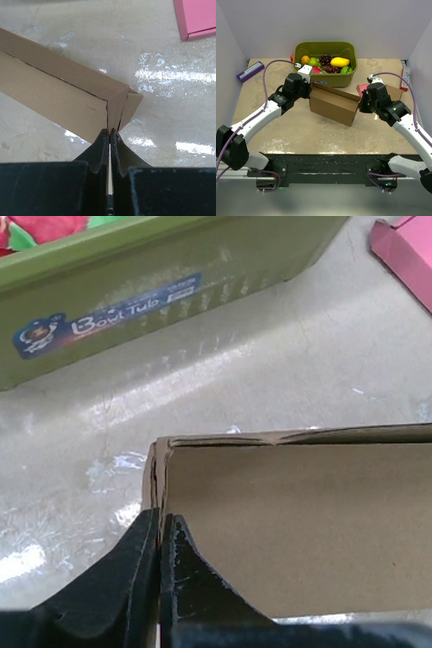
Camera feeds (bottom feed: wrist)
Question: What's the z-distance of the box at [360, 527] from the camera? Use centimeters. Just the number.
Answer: 16.3

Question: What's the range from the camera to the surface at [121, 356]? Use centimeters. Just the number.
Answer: 35.9

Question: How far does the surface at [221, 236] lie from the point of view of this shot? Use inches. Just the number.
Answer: 10.0

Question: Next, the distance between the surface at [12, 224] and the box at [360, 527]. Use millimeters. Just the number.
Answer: 234

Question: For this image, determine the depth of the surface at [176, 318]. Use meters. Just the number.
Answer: 0.342

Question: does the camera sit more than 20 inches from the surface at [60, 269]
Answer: no

